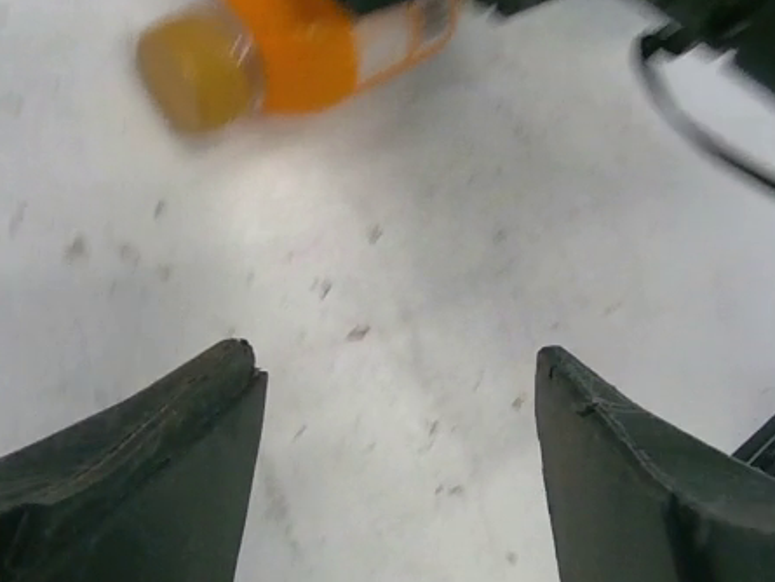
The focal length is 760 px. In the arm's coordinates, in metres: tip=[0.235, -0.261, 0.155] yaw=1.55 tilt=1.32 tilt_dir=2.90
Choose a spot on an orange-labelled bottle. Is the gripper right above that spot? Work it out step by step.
Orange-labelled bottle: pixel (267, 53)
Spot straight below the gripper: (139, 432)
Gap right in the image ~ 0.007 m
Gap up in the image ~ 0.123 m
Image right, in the arm's axes = (cos(yaw), sin(yaw)) = (cos(1.55), sin(1.55)) = (0.021, 1.000)
Image up, in the arm's axes = (-sin(yaw), cos(yaw)) = (-1.000, 0.021)
Move = gap right * image right + gap up * image up = 0.007 * (0.021, 1.000) + 0.123 * (-1.000, 0.021) = (-0.123, 0.010) m
Goal = tip + move = (0.235, -0.261) + (-0.123, 0.010) = (0.112, -0.251) m
Length of the move = sqrt((-0.123)**2 + 0.010**2) = 0.123 m
Lined up (within 0.02 m)? 0.123 >= 0.02, so no
